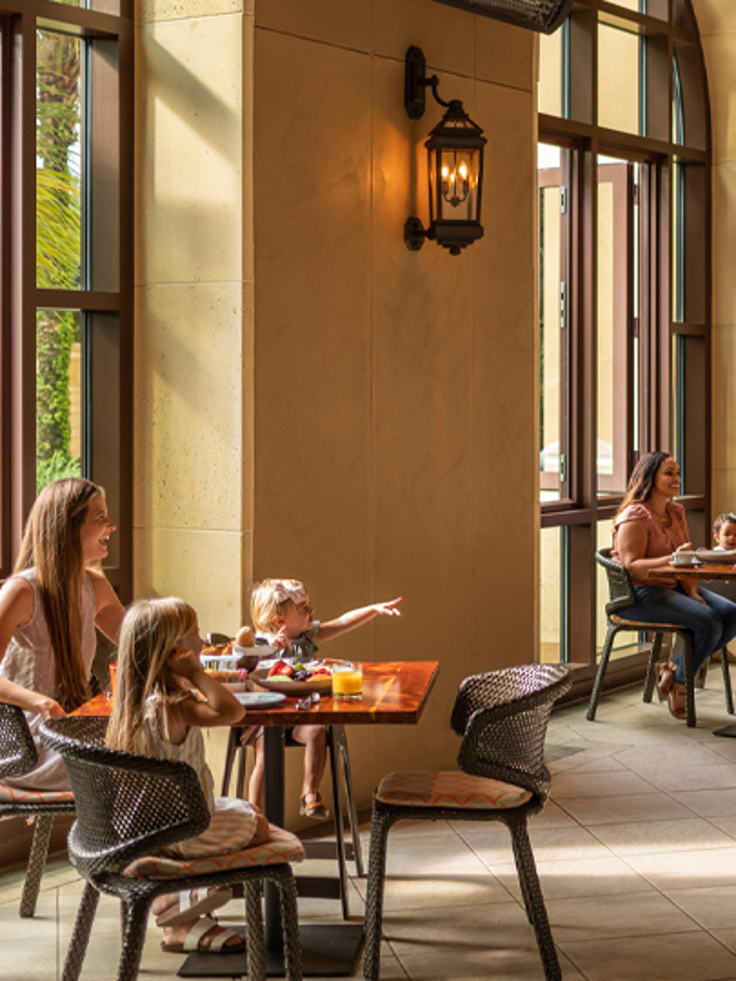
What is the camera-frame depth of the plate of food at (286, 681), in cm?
386.7
